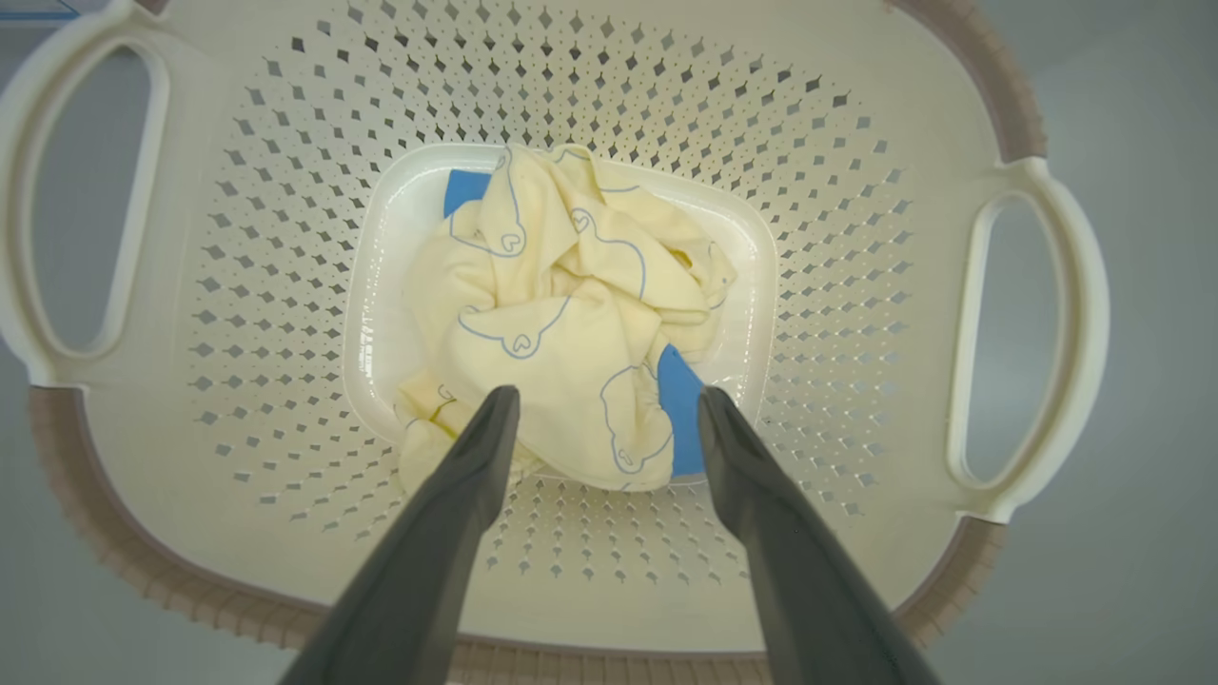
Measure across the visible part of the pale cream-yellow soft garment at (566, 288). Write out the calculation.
Actual size ≈ 16.9 cm
Opposite edges: (566, 146), (566, 475)
Apparent size = 475 - 146 = 329 px
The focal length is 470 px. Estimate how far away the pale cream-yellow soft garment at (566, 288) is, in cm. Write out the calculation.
Depth = focal length * actual size / apparent size = 470 * 16.9 / 329 = 24.1 cm
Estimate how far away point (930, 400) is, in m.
0.159
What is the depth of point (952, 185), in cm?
16.1
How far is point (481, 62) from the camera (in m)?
0.207
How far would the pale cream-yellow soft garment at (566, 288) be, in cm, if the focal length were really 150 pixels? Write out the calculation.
Depth = focal length * actual size / apparent size = 150 * 16.9 / 329 = 7.7 cm
